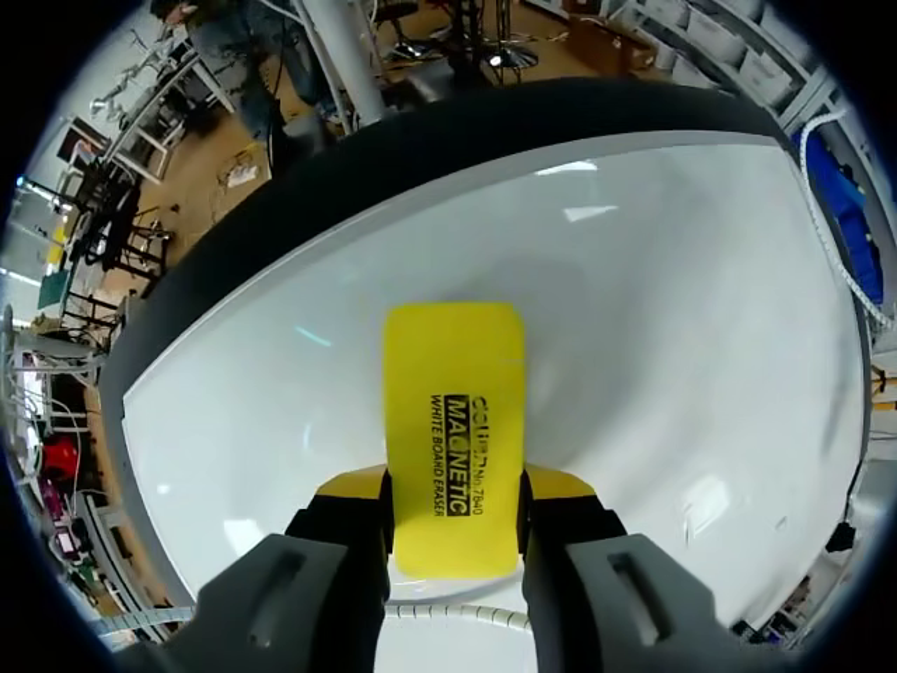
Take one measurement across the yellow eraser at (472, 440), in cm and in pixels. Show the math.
Real span ≈ 4.4 cm
Edge pixels: (387, 440), (523, 440)
Apparent span = 523 - 387 = 136 px
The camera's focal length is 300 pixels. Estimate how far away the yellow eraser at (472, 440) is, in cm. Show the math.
Depth = focal length × real span / apparent span = 300 × 4.4 / 136 = 9.7 cm
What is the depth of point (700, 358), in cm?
11.7
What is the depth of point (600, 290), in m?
0.127
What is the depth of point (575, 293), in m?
0.128
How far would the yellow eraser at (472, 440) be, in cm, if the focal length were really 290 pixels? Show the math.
Depth = focal length × real span / apparent span = 290 × 4.4 / 136 = 9.4 cm
